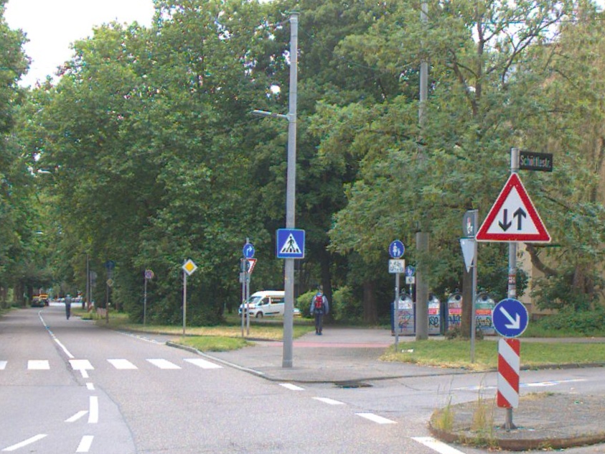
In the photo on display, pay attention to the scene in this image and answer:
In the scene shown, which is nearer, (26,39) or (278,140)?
(26,39)

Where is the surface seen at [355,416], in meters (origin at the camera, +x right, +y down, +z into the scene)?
(0.72, 2.44, 15.55)

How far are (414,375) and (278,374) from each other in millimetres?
2827

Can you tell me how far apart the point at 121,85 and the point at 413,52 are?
103 feet

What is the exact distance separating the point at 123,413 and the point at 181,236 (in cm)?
4441

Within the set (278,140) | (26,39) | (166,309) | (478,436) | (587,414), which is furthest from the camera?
(166,309)

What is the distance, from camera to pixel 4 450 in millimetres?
12011

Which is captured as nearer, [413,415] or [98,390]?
[413,415]

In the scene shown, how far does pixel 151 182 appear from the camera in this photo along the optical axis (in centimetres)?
6237

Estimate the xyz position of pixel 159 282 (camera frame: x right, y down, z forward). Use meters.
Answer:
(-7.53, 2.80, 61.08)

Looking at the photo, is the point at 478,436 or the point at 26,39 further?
the point at 26,39

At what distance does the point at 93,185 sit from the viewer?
6128 centimetres

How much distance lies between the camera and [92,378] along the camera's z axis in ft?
77.0

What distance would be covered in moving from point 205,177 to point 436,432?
46.9 metres

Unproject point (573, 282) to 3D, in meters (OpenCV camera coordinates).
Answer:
(11.95, 2.36, 51.01)

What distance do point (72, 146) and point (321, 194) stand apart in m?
13.7

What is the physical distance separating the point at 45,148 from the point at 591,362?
3963 centimetres

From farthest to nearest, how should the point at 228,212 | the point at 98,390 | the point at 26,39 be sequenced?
the point at 228,212, the point at 26,39, the point at 98,390

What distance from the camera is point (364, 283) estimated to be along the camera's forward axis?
6310cm

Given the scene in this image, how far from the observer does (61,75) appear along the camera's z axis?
66588mm

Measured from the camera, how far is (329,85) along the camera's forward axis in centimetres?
6025

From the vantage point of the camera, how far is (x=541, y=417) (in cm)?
1433

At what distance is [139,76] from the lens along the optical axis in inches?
2555
